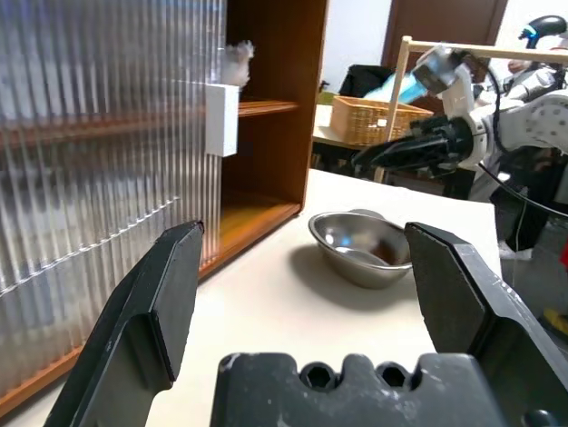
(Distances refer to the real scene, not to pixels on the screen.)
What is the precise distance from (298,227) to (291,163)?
0.101m

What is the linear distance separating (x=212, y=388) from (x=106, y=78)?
0.680ft

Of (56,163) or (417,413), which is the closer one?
(417,413)

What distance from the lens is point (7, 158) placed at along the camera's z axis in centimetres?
17.5

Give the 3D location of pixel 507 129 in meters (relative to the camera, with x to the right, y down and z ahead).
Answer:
(0.268, -0.101, 0.424)

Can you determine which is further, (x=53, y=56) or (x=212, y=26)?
(x=212, y=26)

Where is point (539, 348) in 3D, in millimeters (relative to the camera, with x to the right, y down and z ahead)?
(46, 24, 63)

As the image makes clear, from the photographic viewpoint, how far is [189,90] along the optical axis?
0.905ft

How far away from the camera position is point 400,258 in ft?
1.359

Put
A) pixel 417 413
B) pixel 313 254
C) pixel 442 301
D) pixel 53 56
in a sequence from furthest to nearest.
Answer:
1. pixel 313 254
2. pixel 53 56
3. pixel 442 301
4. pixel 417 413

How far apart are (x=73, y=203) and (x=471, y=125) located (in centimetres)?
41.0

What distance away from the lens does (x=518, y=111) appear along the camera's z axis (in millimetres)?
414

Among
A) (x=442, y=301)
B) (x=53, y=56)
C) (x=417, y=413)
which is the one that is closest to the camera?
(x=417, y=413)

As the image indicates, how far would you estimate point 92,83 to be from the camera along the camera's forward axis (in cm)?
20.6

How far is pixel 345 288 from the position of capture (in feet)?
1.226

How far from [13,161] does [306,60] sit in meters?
0.382

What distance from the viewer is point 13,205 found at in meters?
0.181

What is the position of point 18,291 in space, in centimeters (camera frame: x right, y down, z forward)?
(-14.7, 4.3, 19.5)

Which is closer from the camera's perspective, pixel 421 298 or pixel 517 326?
pixel 517 326

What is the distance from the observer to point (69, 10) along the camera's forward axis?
18.5cm

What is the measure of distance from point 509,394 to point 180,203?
0.870 feet

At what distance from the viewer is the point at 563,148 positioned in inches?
15.73
